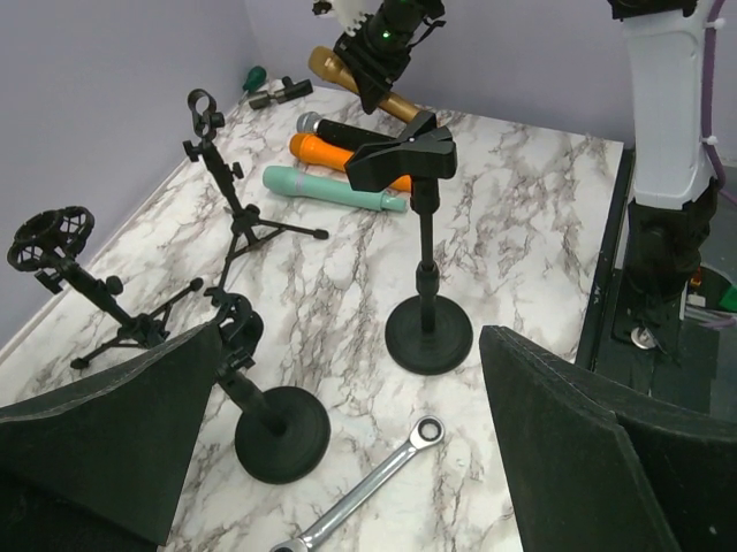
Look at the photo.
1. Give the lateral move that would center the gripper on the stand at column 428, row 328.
Close to 7.6 centimetres to the right.
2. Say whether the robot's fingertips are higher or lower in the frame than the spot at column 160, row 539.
In the frame, the robot's fingertips appear higher than the spot at column 160, row 539.
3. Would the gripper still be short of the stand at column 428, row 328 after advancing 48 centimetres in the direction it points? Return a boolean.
false
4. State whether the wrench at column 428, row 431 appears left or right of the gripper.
Right, judging by the image.
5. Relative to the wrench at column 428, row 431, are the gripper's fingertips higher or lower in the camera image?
The gripper's fingertips are higher in the camera image.
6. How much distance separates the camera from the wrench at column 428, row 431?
I'd say 50.8 centimetres.
